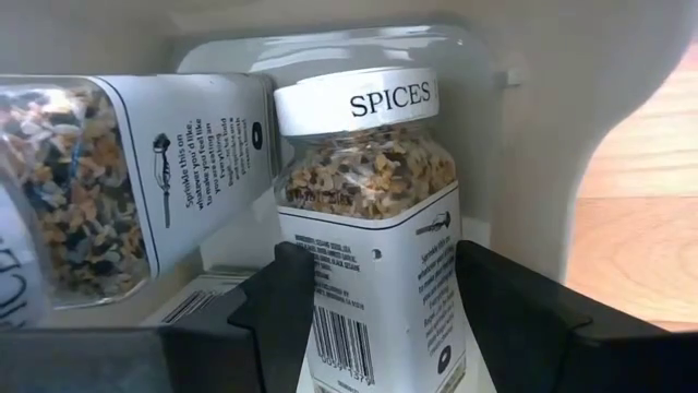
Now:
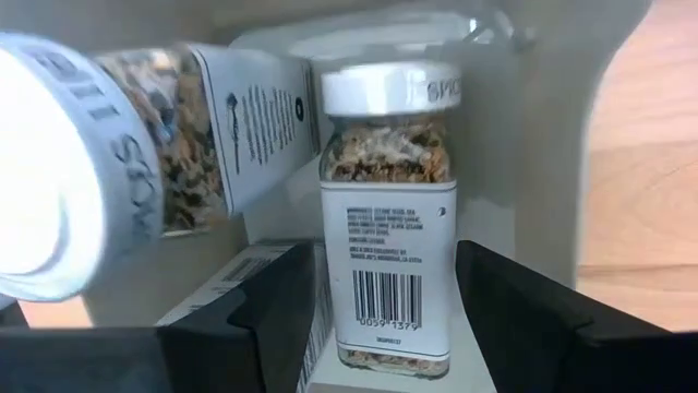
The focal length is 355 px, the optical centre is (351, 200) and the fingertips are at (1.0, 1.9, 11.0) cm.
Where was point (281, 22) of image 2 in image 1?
[246, 35]
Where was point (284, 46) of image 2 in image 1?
[249, 61]
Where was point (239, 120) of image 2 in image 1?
[171, 164]
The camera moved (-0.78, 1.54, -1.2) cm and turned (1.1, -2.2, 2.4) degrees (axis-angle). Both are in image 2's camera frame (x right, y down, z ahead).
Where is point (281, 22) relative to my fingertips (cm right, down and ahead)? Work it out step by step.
Match in image 1: (246, 35)
Lens distortion: small
Corrected for the turn = (246, 35) rotated by (-1.1, 2.2, -2.4) degrees = (255, 49)
Parallax in y = 49 - 22 = 27 px
Pixels from centre = 49 - 200 = -151 px
Depth = (focal length * move down - pixels from centre * move ahead) / parallax = (355 * 1.54 - (-151) * (-1.2)) / 27 = (546.7 - 181.2) / 27 = 365.5 / 27 = 13.5 cm
Right of the camera = (x - centre x) * depth / focal length = (281 - 351) * 13.5 / 355 = -2.7 cm
Down from the camera = (y - centre y) * depth / focal length = (22 - 200) * 13.5 / 355 = -6.8 cm
Offset = (right, down, depth) - fingertips = (-2.7, -6.8, 13.5) - (1.0, 1.9, 11.0) = (-3.7, -8.7, 2.5) cm
If I closed now, would that point be between the fingertips? no
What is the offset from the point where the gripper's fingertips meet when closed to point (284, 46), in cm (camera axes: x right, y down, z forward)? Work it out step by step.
Match in image 1: (249, 61)
Lens distortion: small
Corrected for the turn = (249, 61) rotated by (-1.1, 2.2, -2.4) degrees = (259, 74)
Parallax in y = 74 - 46 = 28 px
Pixels from centre = 74 - 200 = -126 px
Depth = (focal length * move down - pixels from centre * move ahead) / parallax = (355 * 1.54 - (-126) * (-1.2)) / 28 = (546.7 - 151.2) / 28 = 395.5 / 28 = 14.1 cm
Right of the camera = (x - centre x) * depth / focal length = (284 - 351) * 14.1 / 355 = -2.7 cm
Down from the camera = (y - centre y) * depth / focal length = (46 - 200) * 14.1 / 355 = -6.1 cm
Offset = (right, down, depth) - fingertips = (-2.7, -6.1, 14.1) - (1.0, 1.9, 11.0) = (-3.7, -8.0, 3.1) cm
If I closed now, would that point be between the fingertips? no
